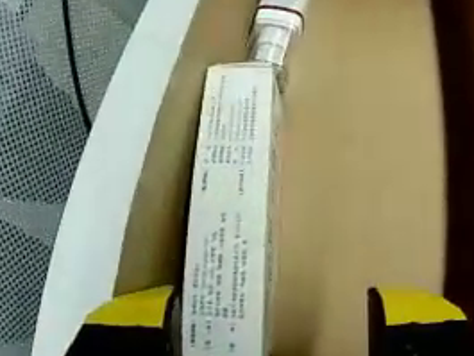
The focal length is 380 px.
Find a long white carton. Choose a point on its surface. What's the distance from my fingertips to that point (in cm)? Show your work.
Where the fingertips would meet: at (305, 278), depth: about 12.8 cm
Long white carton: at (229, 249), depth: about 12.1 cm
Forward = object depth - fingertip depth = 12.1 - 12.8 = -0.7 cm
Right of the fingertips: about -2.6 cm
Down from the fingertips: about -1.4 cm
Total distance = sqrt(forward^2 + right^2 + down^2) = sqrt((-0.7)^2 + (-2.6)^2 + (-1.4)^2) = 3.0 cm
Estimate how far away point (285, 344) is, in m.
0.156
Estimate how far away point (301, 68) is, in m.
0.227
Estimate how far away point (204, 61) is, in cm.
15.5
